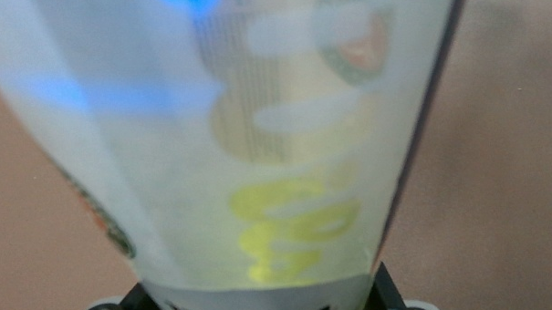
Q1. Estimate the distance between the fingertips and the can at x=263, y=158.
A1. 120mm.

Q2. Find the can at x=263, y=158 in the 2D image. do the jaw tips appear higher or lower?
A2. Lower.

